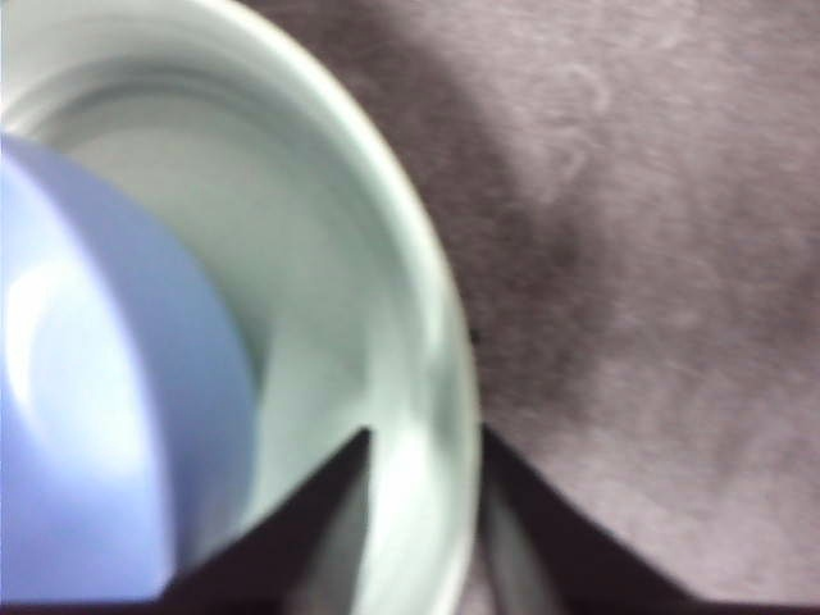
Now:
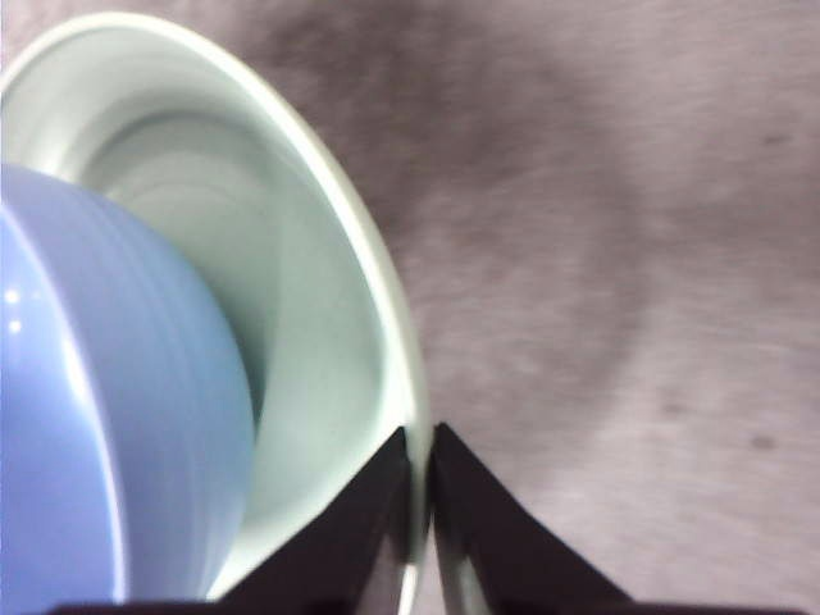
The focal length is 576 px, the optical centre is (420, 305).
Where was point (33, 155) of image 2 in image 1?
out of view
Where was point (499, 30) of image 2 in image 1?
out of view
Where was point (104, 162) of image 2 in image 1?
out of view
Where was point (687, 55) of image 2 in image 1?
out of view
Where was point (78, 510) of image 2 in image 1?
out of view
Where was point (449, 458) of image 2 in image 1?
on the gripper
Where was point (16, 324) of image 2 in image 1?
out of view
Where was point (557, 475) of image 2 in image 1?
[270, 400]
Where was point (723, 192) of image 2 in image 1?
[418, 33]
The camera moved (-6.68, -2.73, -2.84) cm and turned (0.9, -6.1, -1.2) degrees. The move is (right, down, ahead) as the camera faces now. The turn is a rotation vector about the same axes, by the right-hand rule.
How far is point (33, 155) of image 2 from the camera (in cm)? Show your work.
Match in image 1: out of view, so can't triangulate
Depth: about 17.2 cm
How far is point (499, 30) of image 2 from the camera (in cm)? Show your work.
Match in image 1: out of view, so can't triangulate
Depth: about 17.7 cm
